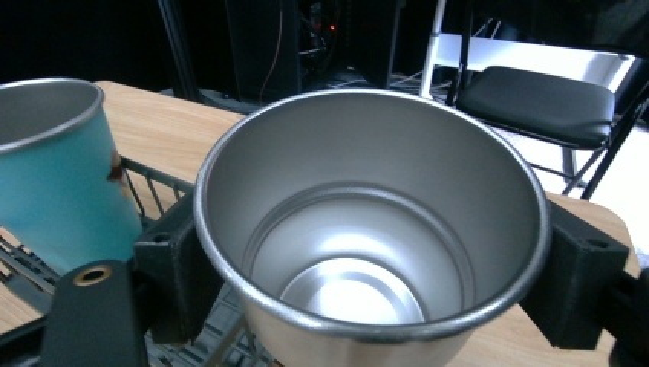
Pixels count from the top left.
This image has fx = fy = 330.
Of the surface at (61,172) and the surface at (121,225), which lies nearer to the camera? Answer in JSON. -> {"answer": "surface at (61,172)"}
Which has the larger depth value, the surface at (570,20) or the surface at (172,16)? Answer in JSON. -> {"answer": "surface at (172,16)"}
I want to know how far the surface at (167,291) is from the camera. Measure in inches. Answer in JSON. -> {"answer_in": 2.6}
